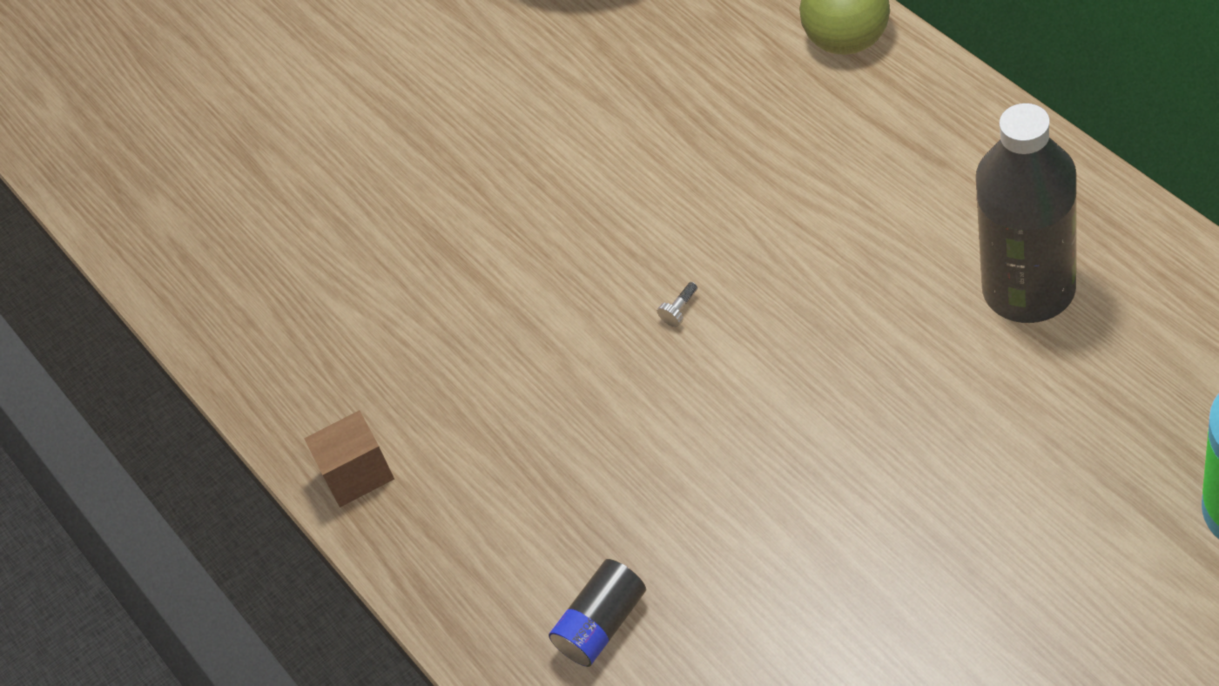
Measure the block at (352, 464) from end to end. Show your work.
True size ~ 5.3 cm
Edges: (331, 424), (367, 493)
Size in the image = sqrt((367 - 331)**2 + (493 - 424)**2) = 78 px
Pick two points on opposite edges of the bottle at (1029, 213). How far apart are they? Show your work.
True size ~ 6.2 cm
Edges: (978, 213), (1076, 213)
Size in the image = 1076 - 978 = 98 px
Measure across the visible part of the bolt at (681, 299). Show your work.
True size ~ 3.5 cm
Edges: (664, 322), (693, 283)
Size in the image = sqrt((693 - 664)**2 + (322 - 283)**2) = 49 px
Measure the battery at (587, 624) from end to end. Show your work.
True size ~ 6.7 cm
Edges: (565, 654), (630, 569)
Size in the image = sqrt((630 - 565)**2 + (654 - 569)**2) = 107 px
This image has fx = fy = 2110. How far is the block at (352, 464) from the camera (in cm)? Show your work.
Distance = focal length * true size / size in the image = 2110 * 5.3 / 78 = 143.4 cm
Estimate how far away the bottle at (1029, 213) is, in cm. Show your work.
Distance = focal length * true size / size in the image = 2110 * 6.2 / 98 = 133.5 cm
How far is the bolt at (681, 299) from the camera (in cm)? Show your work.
Distance = focal length * true size / size in the image = 2110 * 3.5 / 49 = 150.7 cm
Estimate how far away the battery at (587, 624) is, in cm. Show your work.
Distance = focal length * true size / size in the image = 2110 * 6.7 / 107 = 132.1 cm
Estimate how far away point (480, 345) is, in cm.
148.6
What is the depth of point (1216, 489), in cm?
125.8
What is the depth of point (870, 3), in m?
1.54
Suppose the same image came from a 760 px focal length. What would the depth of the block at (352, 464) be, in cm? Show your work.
Distance = focal length * true size / size in the image = 760 * 5.3 / 78 = 51.6 cm
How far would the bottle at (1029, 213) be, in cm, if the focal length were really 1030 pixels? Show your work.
Distance = focal length * true size / size in the image = 1030 * 6.2 / 98 = 65.2 cm
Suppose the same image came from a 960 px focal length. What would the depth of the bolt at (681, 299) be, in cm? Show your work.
Distance = focal length * true size / size in the image = 960 * 3.5 / 49 = 68.6 cm
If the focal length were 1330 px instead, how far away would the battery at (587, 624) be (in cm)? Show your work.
Distance = focal length * true size / size in the image = 1330 * 6.7 / 107 = 83.3 cm
